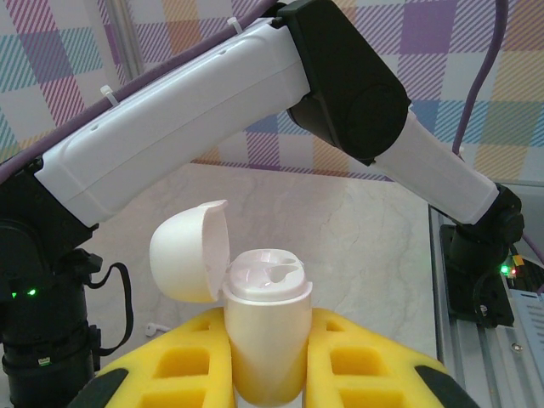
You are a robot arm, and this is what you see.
**How far does the camera sit from the spot at pixel (168,165)? Give it in centimeters. A rough figure will do. Digits only.**
22

**What distance separates the spot at pixel (275,325) from the camera? Give it in centimeters. A rough figure will do. Digits only.**
7

**Given the spot at pixel (507,230) and the spot at pixel (290,355), return the one closer to the camera.**
spot at pixel (290,355)

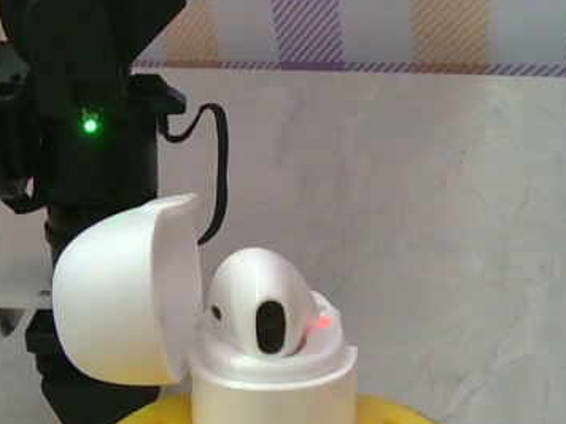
**How far does the camera sit from the spot at pixel (487,394)? Give it in centimeters. A rough figure will do. Digits only.**
36

**What distance separates the spot at pixel (34,259) from the camera? Give it in centimeters. A rough figure will do. Digits only.**
35

**Given the spot at pixel (342,208) and the spot at pixel (315,27), return the one closer to the camera.**
spot at pixel (342,208)

